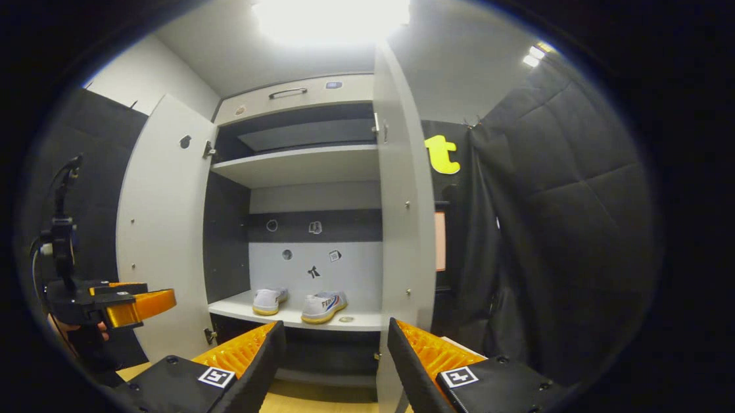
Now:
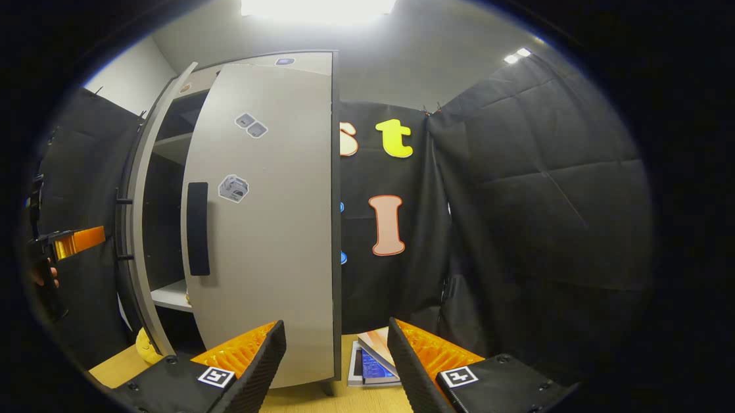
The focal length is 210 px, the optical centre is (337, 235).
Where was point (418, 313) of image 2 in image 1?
[466, 326]
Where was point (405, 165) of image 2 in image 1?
[454, 181]
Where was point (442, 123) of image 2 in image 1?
[484, 137]
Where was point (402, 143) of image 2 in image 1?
[448, 159]
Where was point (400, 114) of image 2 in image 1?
[443, 130]
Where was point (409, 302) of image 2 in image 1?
[459, 316]
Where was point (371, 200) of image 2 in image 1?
hidden
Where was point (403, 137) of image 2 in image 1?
[450, 153]
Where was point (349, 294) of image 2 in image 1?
hidden
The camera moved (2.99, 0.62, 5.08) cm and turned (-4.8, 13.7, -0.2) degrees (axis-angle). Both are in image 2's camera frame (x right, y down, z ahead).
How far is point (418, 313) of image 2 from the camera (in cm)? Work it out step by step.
Same point in image 1: (466, 326)
Lens distortion: too large to triangulate
Depth by eye ≈ 101.3 cm
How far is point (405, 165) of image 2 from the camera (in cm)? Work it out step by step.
Same point in image 1: (454, 181)
Lens distortion: too large to triangulate
Depth by eye ≈ 102.4 cm
